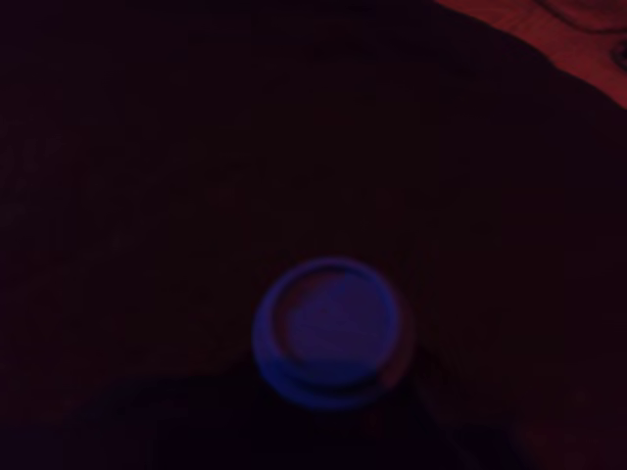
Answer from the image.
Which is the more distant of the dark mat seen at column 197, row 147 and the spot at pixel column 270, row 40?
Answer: spot at pixel column 270, row 40
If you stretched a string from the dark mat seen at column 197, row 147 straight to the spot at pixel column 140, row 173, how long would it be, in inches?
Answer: 1.0
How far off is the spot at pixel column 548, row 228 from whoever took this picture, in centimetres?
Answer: 18.1
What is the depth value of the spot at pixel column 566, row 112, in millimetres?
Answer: 241
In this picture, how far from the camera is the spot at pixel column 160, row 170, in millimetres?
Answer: 170
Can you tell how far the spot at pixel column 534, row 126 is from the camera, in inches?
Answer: 8.9
